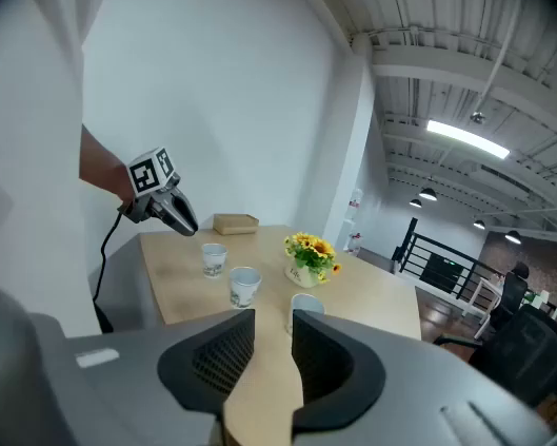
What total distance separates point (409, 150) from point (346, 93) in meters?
3.451

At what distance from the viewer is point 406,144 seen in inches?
120.40

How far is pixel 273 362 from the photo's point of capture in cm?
24.1

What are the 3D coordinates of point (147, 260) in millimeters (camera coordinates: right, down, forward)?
(-414, 116, 408)

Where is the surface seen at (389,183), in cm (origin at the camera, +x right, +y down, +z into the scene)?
(381.6, -138.0, 485.4)

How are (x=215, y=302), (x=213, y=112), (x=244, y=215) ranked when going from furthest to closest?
(x=244, y=215) → (x=213, y=112) → (x=215, y=302)

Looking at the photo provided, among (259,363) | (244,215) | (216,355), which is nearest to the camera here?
(216,355)

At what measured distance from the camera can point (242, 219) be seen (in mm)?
864

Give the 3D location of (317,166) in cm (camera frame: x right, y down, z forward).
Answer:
(36.2, -53.0, 142.5)

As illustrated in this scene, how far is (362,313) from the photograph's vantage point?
0.433 m

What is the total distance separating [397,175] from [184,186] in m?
6.075

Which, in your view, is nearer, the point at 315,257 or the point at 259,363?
the point at 259,363

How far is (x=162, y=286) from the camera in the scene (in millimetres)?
339

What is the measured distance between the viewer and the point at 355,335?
0.066m

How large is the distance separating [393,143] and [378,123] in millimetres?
1248

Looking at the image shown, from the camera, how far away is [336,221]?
1.594 meters

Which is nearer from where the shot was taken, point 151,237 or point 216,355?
point 216,355

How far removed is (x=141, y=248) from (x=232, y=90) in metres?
0.830

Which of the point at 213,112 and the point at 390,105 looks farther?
the point at 390,105

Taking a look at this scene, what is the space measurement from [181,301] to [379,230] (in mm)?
6093

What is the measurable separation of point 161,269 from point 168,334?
18.02 inches

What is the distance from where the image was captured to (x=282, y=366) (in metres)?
0.236

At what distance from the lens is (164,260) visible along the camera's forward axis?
17.27 inches
